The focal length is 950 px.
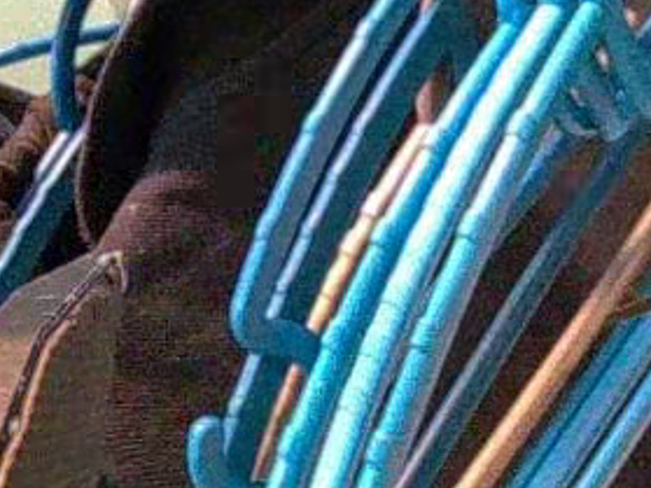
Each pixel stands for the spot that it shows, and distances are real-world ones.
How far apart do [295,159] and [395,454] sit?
0.05m

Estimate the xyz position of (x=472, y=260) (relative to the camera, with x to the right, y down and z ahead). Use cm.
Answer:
(2.1, 0.2, 13.5)

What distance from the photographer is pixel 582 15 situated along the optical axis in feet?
0.47

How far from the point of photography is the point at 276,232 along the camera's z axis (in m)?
0.16

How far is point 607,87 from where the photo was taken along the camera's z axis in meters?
0.15

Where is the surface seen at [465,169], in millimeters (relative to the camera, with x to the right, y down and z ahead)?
(20, -11, 137)

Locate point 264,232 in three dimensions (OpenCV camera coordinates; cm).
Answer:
(-1.0, -0.2, 16.0)

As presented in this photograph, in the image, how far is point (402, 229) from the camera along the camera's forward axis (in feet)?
0.45

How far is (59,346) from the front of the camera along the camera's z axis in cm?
8.8

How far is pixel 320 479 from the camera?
134 millimetres

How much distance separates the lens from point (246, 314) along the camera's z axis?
0.16 meters

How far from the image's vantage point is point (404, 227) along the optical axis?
138 mm

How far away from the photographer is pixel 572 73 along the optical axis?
0.14 m
